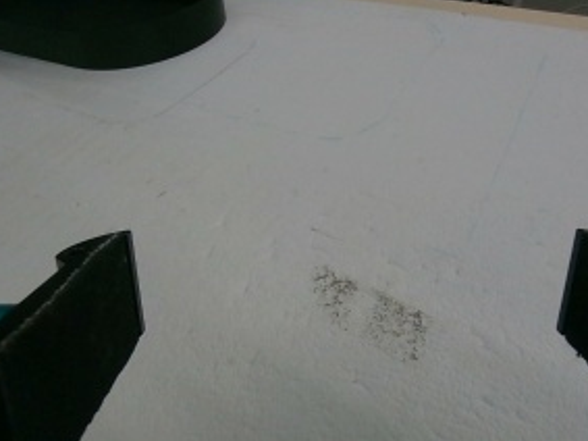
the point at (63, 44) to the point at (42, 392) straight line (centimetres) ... 35.1
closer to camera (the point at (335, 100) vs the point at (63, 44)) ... point at (335, 100)
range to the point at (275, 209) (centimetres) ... 22.0
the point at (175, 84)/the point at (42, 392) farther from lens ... point at (175, 84)
